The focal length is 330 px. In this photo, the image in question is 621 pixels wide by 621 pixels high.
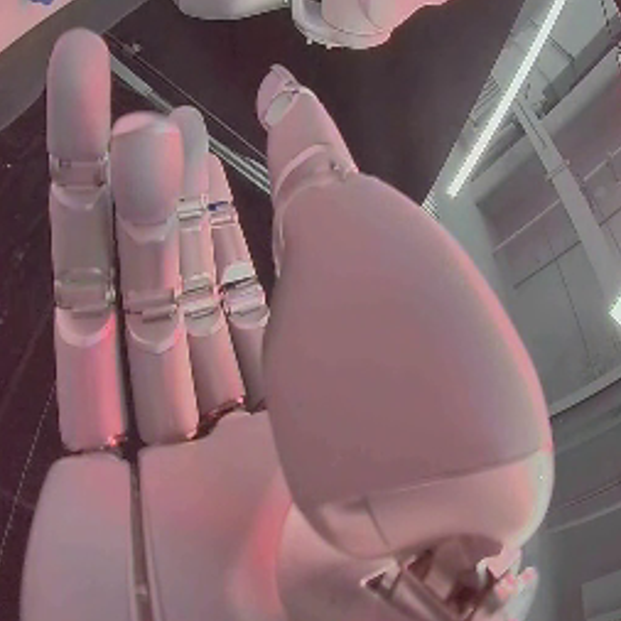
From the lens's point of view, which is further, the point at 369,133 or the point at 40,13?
the point at 369,133

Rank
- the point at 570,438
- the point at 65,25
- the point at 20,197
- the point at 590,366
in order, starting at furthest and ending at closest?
the point at 590,366 > the point at 570,438 > the point at 20,197 > the point at 65,25

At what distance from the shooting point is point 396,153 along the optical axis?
1.300 m

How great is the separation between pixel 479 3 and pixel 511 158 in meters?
2.246

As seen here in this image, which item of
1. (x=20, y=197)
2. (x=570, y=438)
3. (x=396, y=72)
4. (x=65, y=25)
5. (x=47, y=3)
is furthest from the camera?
(x=570, y=438)

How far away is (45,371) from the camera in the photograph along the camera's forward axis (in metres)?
0.595

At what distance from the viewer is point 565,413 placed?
144.1 centimetres

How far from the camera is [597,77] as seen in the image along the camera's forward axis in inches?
71.68

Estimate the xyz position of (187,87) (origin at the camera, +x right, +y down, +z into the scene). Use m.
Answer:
(-0.434, -0.602, 0.980)

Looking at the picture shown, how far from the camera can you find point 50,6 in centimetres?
17.1

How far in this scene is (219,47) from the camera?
0.917 m

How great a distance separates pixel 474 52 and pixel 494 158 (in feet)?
7.415

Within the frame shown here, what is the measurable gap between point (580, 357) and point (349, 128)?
2.147m

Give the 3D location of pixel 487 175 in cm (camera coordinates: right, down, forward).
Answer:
(184.5, -104.1, 300.5)

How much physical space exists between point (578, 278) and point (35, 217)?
305.5 centimetres

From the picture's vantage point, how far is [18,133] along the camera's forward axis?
0.602 meters

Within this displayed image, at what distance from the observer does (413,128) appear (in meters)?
1.252

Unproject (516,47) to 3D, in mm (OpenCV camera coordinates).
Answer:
(2310, -2164, 2683)

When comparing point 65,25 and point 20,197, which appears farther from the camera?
point 20,197

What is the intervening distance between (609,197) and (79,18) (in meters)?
3.102

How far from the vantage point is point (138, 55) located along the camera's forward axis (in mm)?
866

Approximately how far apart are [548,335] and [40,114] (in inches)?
120.25
